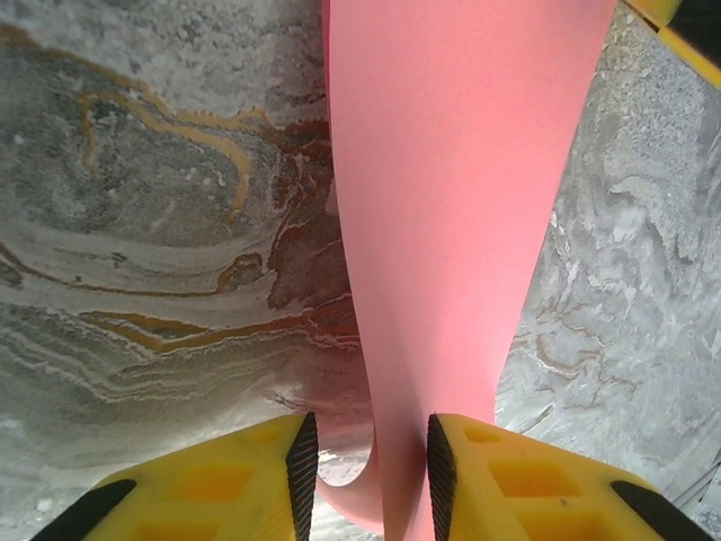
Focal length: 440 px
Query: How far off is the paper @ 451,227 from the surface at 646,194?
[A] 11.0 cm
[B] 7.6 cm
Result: A
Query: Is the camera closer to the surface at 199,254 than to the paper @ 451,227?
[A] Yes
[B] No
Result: A
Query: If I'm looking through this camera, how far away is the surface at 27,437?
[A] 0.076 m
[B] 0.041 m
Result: A
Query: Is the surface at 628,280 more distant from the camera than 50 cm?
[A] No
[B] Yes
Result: A
